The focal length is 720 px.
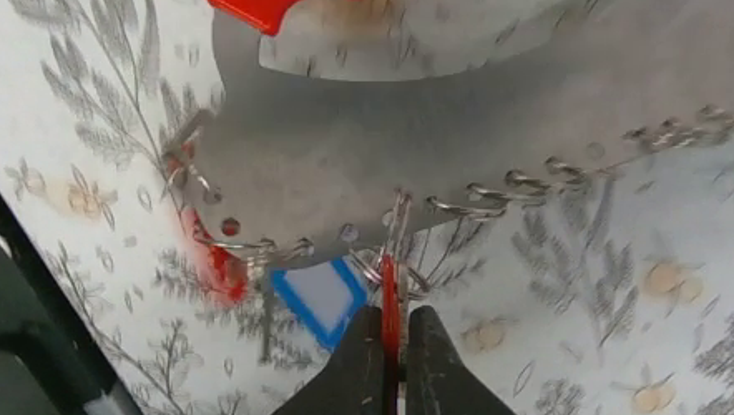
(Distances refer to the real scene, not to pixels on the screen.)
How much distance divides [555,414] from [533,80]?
0.12 m

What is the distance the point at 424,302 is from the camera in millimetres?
230

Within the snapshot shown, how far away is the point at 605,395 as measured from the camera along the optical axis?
0.25m

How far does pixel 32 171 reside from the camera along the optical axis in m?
0.21

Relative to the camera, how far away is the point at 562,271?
230mm

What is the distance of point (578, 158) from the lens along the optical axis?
0.622ft

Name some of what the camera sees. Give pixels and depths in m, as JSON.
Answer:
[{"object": "blue tag", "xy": [321, 301], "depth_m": 0.222}]

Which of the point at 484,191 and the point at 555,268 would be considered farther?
the point at 555,268

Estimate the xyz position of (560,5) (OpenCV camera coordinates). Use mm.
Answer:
(55, -57, 202)

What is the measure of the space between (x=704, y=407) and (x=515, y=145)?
0.450ft

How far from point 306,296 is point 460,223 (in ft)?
0.17

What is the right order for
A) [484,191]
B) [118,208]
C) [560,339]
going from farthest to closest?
1. [560,339]
2. [118,208]
3. [484,191]

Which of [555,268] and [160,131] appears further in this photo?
[555,268]

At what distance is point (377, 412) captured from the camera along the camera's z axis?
0.09 metres

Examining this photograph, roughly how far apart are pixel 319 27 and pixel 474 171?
5.8cm

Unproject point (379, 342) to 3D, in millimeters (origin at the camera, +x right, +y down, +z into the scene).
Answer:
(2, 22, 116)

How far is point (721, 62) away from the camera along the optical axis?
195 mm

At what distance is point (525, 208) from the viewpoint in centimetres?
22.1
